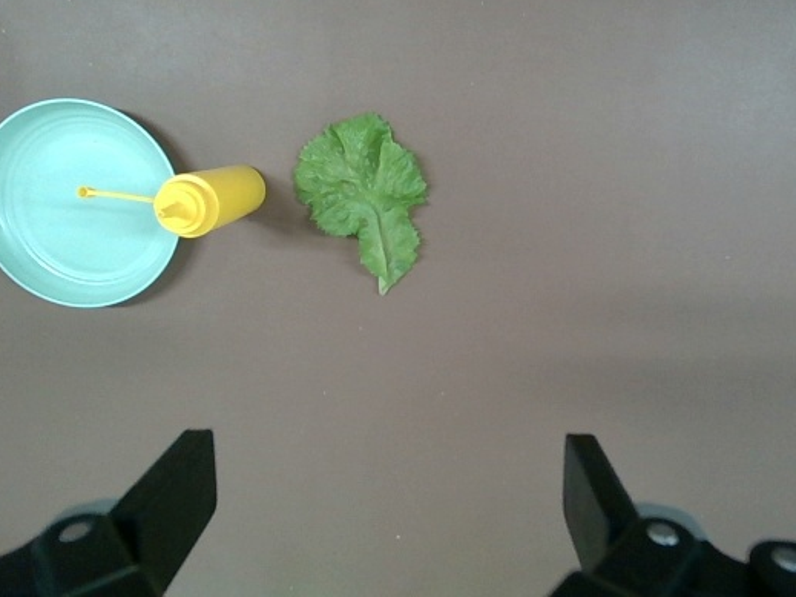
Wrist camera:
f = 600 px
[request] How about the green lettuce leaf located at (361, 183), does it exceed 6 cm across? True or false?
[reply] true
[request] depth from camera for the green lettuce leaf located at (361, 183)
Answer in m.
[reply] 0.564
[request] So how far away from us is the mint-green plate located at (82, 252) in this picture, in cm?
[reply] 58.3
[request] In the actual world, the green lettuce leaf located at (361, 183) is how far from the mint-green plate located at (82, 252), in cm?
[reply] 28.8
